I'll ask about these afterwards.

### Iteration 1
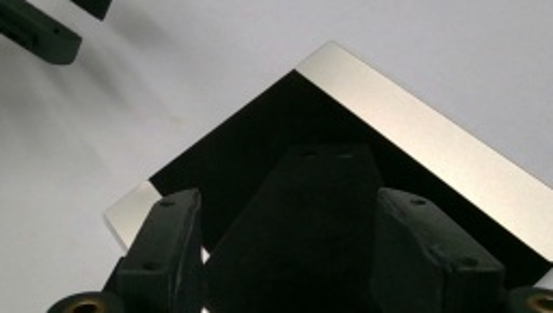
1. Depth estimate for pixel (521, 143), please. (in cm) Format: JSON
{"value_cm": 23}

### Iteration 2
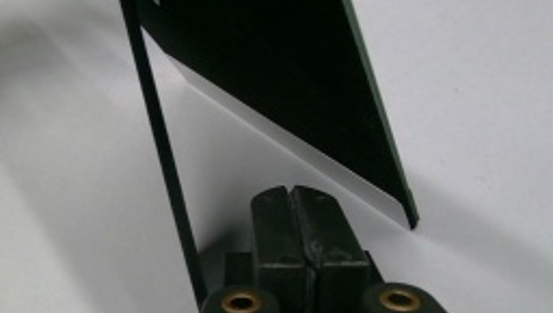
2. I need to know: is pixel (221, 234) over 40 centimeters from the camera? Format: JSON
{"value": false}
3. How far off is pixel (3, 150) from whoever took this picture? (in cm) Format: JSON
{"value_cm": 28}
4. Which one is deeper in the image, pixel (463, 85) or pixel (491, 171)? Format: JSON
{"value": "pixel (463, 85)"}
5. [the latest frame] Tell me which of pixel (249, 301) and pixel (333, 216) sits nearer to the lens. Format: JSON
{"value": "pixel (249, 301)"}
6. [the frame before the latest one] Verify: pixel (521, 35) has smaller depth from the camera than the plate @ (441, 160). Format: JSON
{"value": false}
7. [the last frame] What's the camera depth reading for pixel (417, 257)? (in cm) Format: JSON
{"value_cm": 18}
